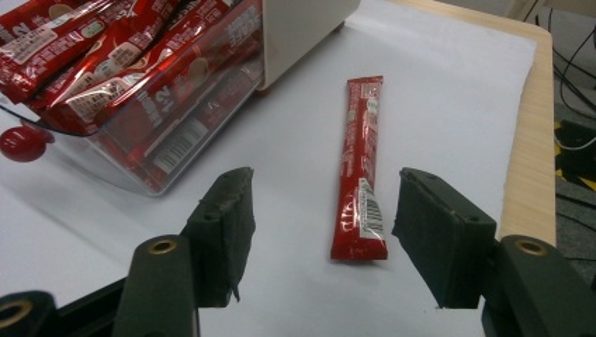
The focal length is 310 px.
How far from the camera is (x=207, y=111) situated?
0.172m

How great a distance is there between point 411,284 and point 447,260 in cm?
8.4

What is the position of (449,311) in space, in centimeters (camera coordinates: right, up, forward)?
(7.0, -6.6, 14.0)

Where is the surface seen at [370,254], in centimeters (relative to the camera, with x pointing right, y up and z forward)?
(3.5, -4.1, 14.5)

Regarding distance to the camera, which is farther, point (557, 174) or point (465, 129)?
point (557, 174)

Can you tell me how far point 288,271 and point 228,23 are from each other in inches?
4.98

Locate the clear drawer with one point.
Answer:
(151, 122)

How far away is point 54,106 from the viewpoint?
0.129m

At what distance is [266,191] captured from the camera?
6.93 inches

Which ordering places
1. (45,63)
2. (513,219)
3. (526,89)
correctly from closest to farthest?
(45,63) → (513,219) → (526,89)

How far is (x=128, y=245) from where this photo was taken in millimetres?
152

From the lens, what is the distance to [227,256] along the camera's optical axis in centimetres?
7.1

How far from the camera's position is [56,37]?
0.165 metres

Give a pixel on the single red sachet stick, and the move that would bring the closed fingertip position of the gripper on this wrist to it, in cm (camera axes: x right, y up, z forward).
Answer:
(361, 169), offset (2.7, 0.6, 5.8)

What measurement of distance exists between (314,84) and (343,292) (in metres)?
0.159

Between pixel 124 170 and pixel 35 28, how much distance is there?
0.102 metres

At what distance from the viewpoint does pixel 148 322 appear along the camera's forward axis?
0.048m

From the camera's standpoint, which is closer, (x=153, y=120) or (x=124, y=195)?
(x=153, y=120)

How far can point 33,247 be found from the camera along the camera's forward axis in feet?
0.490
